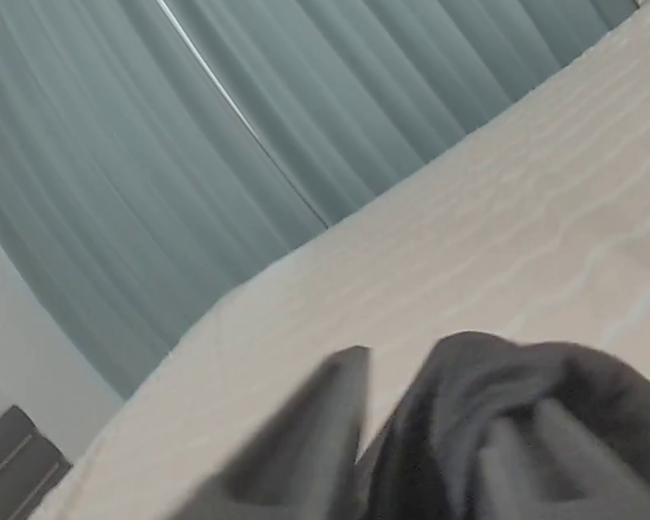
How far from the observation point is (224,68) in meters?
1.387

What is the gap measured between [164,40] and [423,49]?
941 mm

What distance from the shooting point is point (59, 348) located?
2.179 metres

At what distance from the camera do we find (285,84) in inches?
53.64

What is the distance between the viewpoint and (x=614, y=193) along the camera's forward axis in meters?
0.355

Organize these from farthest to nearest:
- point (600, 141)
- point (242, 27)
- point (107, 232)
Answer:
point (107, 232) → point (242, 27) → point (600, 141)

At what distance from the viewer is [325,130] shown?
140.2 cm

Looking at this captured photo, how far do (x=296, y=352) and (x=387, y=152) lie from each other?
929 mm

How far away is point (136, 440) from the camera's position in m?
0.747

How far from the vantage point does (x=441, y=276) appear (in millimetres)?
504

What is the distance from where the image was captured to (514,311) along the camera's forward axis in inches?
13.77

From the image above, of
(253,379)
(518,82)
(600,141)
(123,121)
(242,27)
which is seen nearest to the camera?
(600,141)

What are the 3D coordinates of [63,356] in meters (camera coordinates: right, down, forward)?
(-1.361, 0.565, 2.178)

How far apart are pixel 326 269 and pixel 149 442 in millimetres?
450

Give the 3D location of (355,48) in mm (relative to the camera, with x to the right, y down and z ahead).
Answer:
(85, -667, 1250)

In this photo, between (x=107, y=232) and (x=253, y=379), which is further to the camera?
(x=107, y=232)

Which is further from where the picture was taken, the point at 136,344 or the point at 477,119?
the point at 136,344

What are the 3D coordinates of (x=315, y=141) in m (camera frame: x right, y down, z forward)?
(-0.040, -0.396, 1.429)

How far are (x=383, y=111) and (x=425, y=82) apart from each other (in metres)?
0.171

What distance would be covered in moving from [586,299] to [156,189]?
1.666 m

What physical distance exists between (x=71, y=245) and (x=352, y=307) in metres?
1.822

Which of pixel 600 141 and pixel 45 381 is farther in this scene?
pixel 45 381

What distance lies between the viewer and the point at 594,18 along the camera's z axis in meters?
1.019
